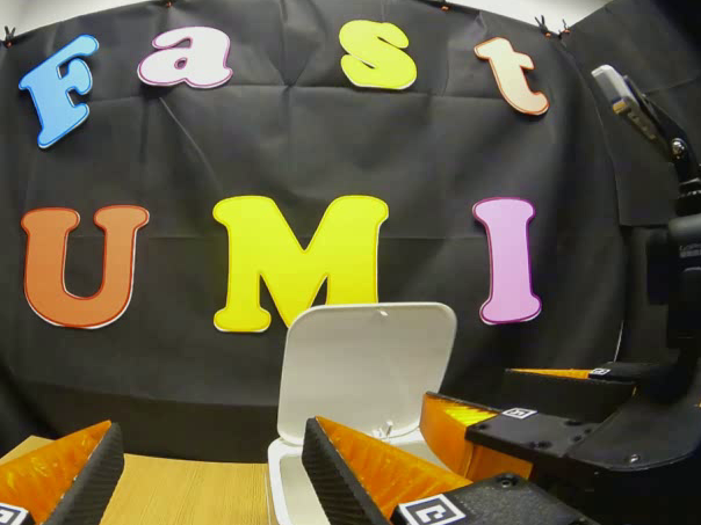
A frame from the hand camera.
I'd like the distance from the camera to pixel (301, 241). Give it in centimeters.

69.7

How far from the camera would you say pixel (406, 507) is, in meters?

0.075

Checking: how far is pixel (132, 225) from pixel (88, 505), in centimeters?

64.9

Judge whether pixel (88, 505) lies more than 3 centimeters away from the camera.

Yes

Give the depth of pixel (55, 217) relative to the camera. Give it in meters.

0.556

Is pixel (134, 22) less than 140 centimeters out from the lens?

Yes

